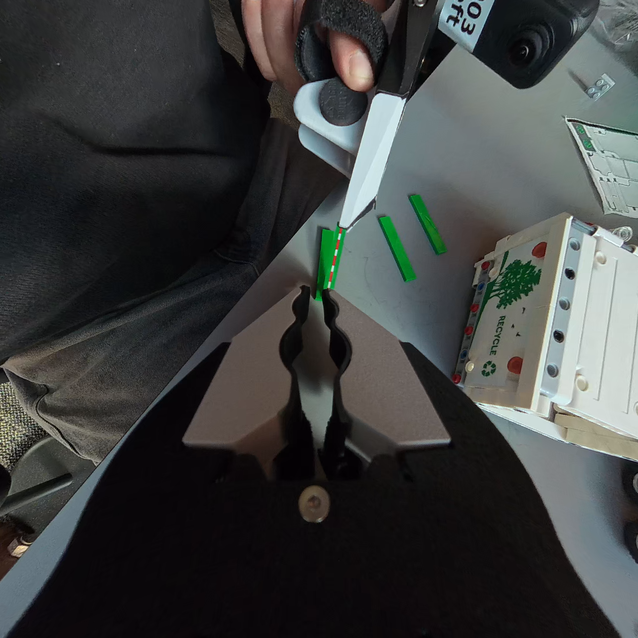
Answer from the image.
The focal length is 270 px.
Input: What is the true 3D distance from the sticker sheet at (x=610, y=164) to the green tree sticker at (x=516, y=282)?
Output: 26 centimetres
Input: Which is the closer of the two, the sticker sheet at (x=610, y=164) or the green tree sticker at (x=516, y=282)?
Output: the green tree sticker
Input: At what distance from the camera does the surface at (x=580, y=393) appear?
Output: 12 centimetres
